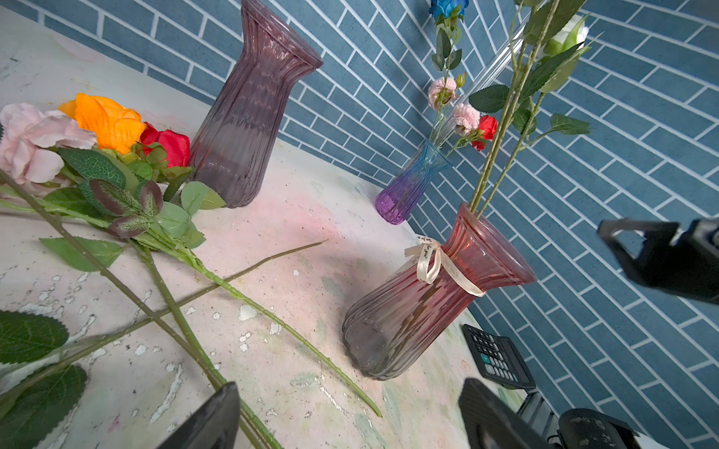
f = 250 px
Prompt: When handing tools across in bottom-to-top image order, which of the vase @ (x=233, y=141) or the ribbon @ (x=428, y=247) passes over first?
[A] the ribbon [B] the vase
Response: [A] the ribbon

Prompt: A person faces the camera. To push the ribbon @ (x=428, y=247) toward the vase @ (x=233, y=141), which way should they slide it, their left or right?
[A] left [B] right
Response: [B] right

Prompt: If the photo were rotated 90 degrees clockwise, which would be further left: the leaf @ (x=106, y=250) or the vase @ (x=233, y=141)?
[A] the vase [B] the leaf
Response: [B] the leaf

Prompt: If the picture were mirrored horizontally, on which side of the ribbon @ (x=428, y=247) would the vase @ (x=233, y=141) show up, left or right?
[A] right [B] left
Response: [A] right

